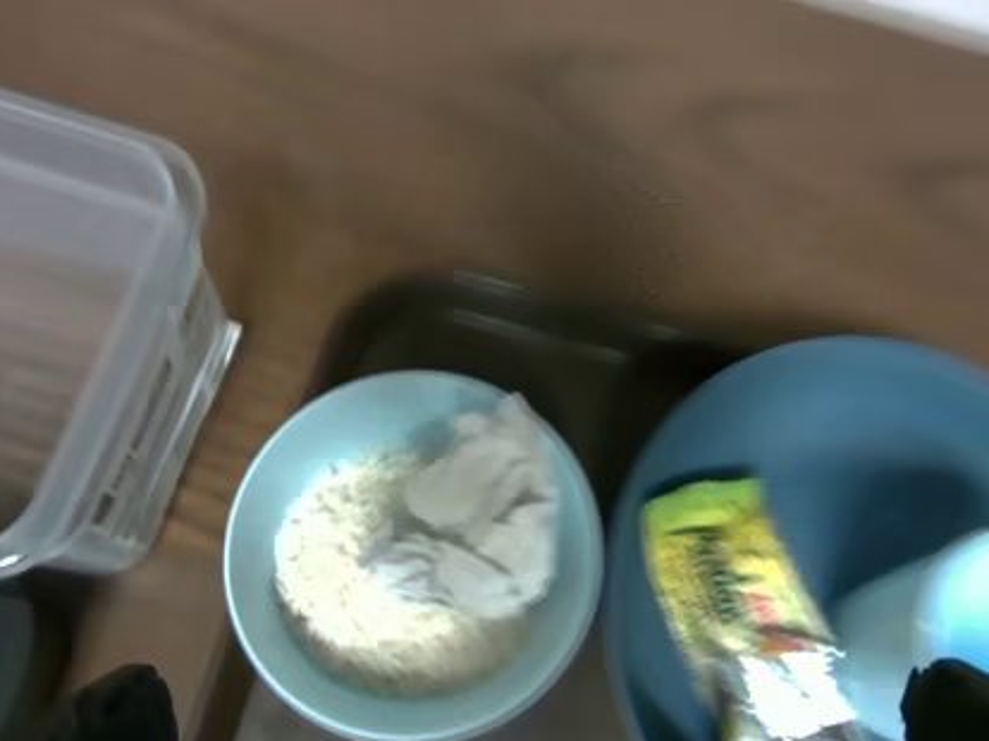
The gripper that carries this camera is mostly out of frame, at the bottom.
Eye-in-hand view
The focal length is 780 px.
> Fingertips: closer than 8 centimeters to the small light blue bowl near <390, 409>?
Nope.
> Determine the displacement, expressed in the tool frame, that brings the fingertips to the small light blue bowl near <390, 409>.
Left: 5.2 centimeters, down: 4.3 centimeters and forward: 18.2 centimeters.
